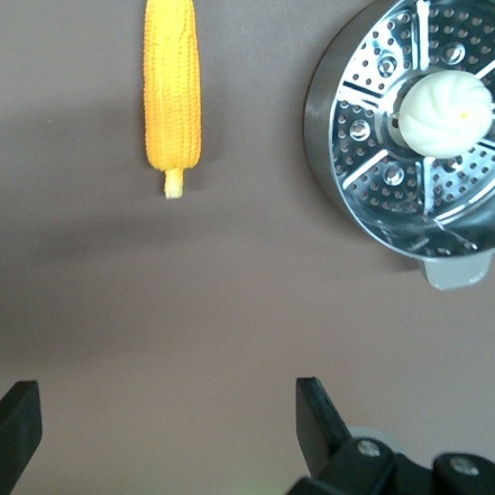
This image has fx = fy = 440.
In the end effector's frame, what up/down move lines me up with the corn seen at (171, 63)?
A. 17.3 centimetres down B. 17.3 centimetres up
B
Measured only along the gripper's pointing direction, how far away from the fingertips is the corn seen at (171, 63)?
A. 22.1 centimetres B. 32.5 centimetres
A
